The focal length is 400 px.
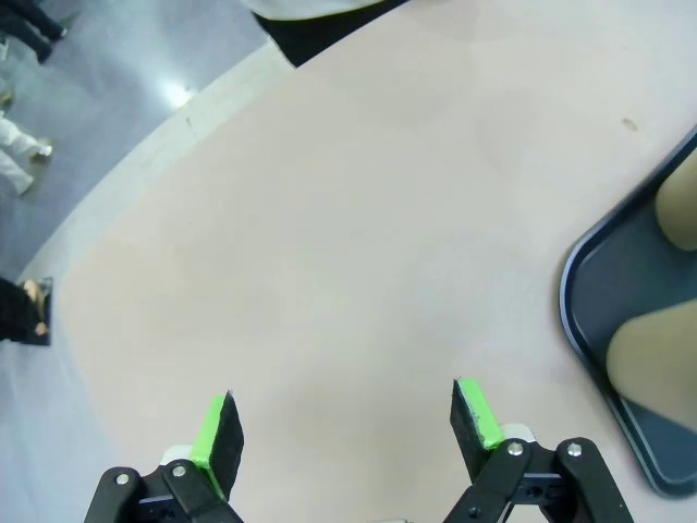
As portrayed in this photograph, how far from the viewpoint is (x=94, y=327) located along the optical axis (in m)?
0.366

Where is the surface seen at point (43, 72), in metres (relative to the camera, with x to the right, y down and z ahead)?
(-2.138, -1.355, 1.948)

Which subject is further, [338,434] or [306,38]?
[306,38]

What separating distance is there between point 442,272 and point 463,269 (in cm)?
1.6

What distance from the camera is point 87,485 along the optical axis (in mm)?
1270

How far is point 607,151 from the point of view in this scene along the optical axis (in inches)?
10.89

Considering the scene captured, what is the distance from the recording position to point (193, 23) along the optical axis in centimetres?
161.2

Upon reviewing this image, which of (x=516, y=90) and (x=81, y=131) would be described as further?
(x=81, y=131)

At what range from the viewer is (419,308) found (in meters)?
0.294

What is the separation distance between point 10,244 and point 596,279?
2.553 meters

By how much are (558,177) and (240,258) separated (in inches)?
10.91

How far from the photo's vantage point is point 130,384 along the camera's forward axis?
0.344 metres

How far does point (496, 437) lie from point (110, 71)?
235.8 cm

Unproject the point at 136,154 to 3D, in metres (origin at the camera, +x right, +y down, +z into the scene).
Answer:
(-0.922, -0.486, 1.530)

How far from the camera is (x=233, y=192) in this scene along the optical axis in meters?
0.349

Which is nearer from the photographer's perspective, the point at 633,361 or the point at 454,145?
the point at 633,361

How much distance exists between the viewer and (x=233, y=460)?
0.382ft
